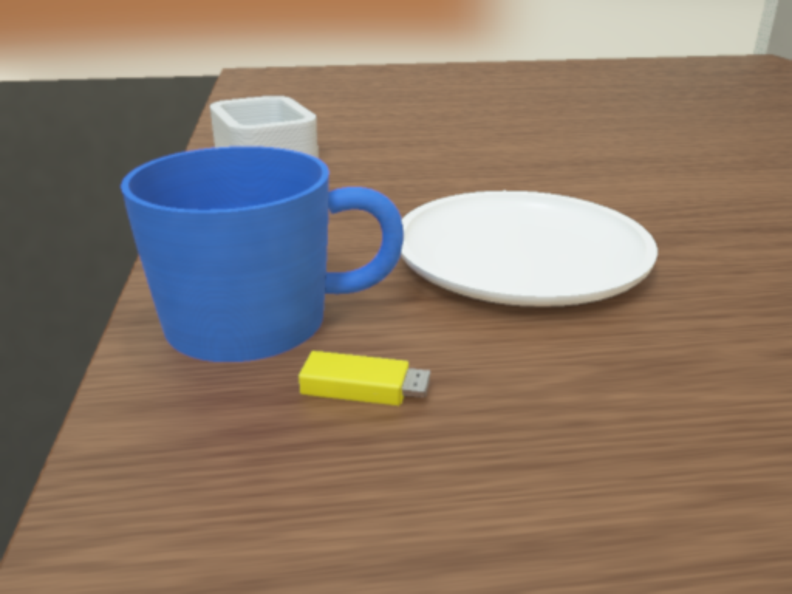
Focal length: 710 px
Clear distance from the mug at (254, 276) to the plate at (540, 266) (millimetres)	23
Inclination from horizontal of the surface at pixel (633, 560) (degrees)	0
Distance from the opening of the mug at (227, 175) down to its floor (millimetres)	67
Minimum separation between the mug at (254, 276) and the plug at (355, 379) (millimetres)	18
